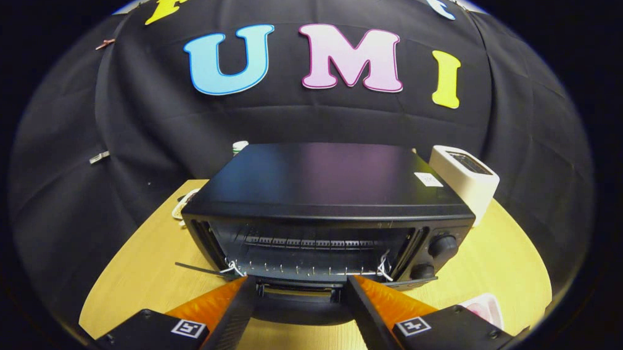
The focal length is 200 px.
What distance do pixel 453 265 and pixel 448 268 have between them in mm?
16

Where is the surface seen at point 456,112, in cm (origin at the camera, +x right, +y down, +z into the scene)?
(61.5, -32.7, 65.7)

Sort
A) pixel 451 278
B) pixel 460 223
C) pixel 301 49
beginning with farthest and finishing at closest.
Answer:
pixel 301 49, pixel 451 278, pixel 460 223

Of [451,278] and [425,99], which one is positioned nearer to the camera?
[451,278]

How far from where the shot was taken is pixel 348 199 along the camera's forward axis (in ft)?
0.64

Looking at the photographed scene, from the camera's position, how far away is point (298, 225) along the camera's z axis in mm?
172

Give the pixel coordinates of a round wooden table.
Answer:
(138,280)

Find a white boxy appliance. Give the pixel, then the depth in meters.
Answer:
(468, 179), 0.337 meters

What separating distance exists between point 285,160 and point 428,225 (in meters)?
0.21

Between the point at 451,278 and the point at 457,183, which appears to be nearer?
the point at 451,278

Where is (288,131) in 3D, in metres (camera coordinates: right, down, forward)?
(-0.078, -0.178, 0.700)

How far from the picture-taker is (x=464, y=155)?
0.41 metres

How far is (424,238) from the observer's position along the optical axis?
0.18 meters

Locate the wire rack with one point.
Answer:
(305,262)

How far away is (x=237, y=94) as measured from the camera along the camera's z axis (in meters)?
0.62

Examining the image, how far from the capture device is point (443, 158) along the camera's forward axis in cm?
42.8

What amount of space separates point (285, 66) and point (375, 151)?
0.50 meters

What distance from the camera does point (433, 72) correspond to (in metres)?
0.58

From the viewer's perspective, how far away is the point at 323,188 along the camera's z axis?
0.21m

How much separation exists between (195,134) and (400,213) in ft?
2.48

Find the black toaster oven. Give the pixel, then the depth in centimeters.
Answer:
[329,182], 22.6 centimeters
